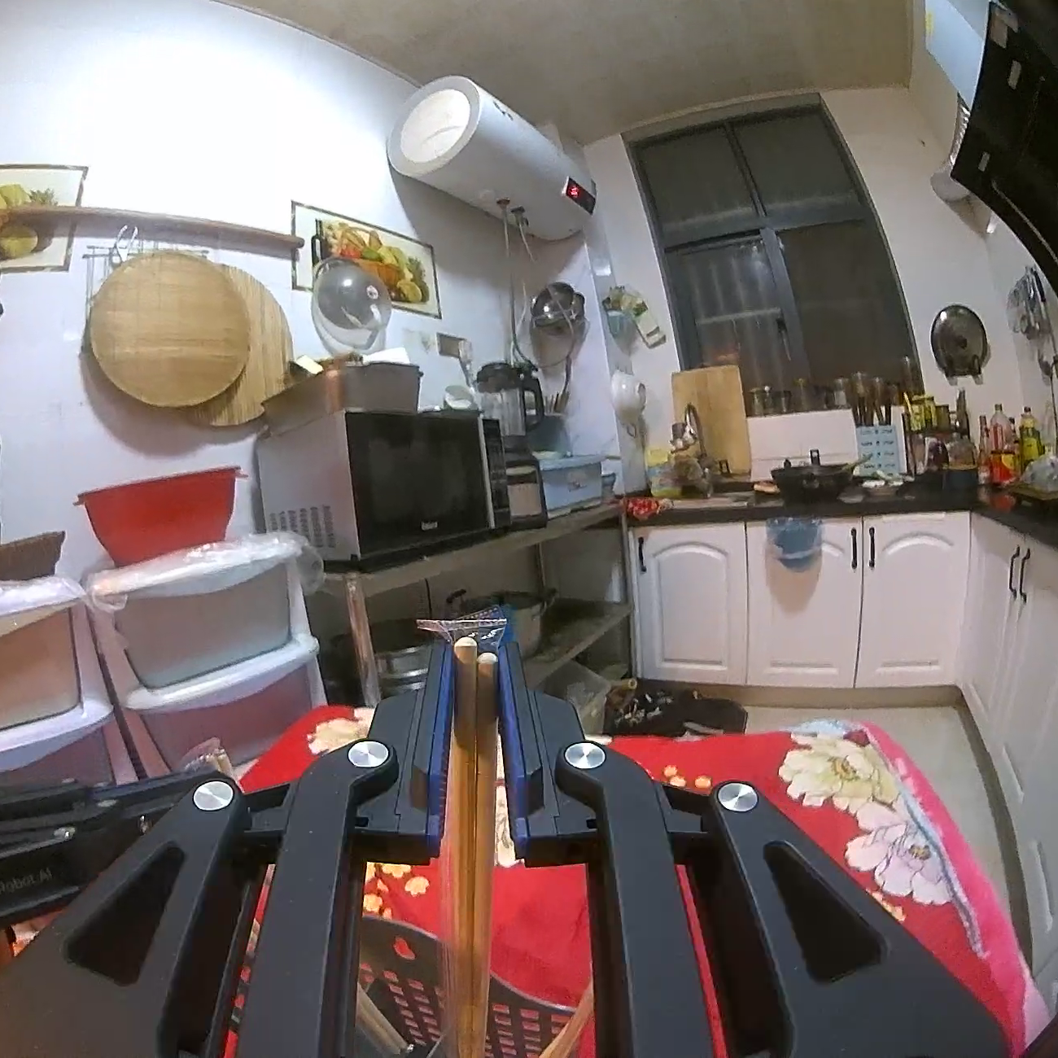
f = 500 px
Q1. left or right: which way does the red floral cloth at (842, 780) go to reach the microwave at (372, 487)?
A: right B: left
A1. B

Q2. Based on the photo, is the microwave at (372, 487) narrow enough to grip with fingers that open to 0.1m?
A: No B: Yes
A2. A

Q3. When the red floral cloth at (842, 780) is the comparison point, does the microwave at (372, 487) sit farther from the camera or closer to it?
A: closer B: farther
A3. B

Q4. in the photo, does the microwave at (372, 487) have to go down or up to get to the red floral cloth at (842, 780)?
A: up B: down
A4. B

